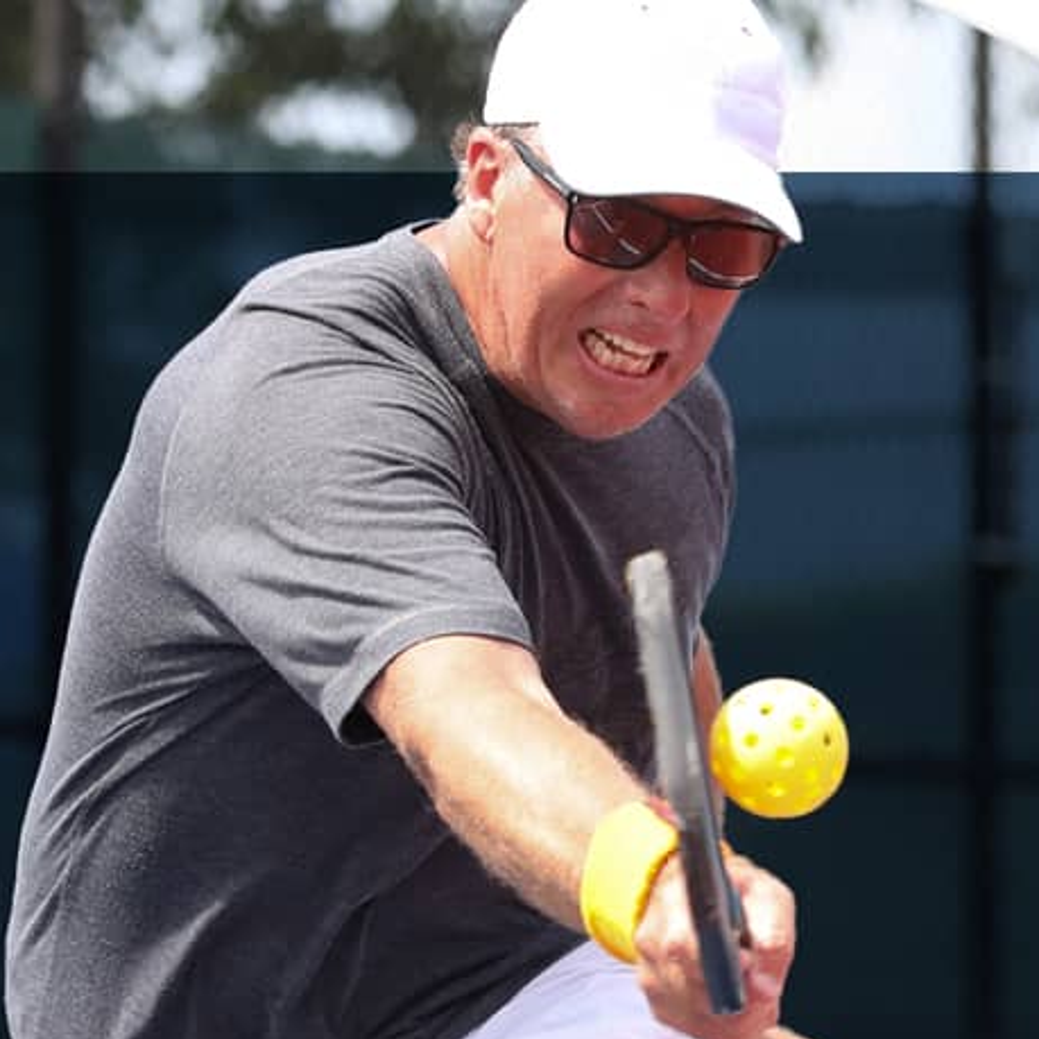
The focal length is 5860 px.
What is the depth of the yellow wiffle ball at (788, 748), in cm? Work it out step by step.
Edge pixels: (779, 677), (779, 820)
True size ≈ 10.5 cm
Apparent size = 820 − 677 = 143 px
Depth = focal length × true size ÷ apparent size = 5860 × 10.5 ÷ 143 = 430.3 cm
